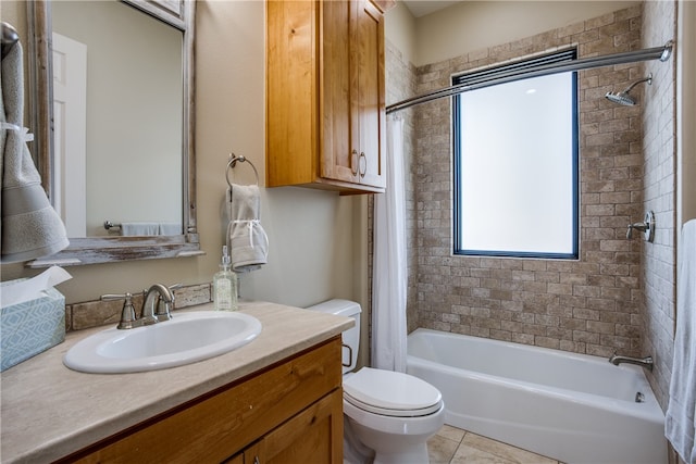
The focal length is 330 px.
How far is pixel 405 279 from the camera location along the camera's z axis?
2137 millimetres

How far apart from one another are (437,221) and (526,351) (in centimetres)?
115

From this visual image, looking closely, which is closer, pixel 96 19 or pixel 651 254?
pixel 96 19

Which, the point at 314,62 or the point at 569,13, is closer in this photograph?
the point at 314,62

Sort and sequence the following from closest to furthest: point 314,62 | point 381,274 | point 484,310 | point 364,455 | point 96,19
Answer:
point 96,19 < point 314,62 < point 364,455 < point 381,274 < point 484,310

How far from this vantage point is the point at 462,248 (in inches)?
108

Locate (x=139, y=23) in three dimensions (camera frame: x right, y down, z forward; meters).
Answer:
(-0.71, -0.71, 1.13)

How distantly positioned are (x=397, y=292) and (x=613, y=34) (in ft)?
7.12

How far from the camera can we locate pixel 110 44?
3.44 feet

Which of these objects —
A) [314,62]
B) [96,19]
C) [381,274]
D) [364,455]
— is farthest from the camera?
[381,274]

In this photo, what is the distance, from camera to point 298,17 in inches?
56.7

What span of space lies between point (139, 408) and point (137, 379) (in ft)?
0.38

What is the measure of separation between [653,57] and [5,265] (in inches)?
99.3

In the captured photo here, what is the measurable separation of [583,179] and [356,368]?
6.48 feet

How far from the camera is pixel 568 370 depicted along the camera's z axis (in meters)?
2.20

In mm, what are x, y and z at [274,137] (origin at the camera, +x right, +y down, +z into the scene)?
(-337, -435, 1516)

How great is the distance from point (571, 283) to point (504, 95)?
1494mm

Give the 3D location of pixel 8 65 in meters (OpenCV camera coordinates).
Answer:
(-0.61, -0.30, 0.59)

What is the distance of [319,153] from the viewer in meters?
1.40

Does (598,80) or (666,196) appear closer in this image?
(666,196)

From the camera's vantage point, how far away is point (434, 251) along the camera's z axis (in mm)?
2762

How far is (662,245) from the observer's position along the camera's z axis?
1.59 meters

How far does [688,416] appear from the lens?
109cm
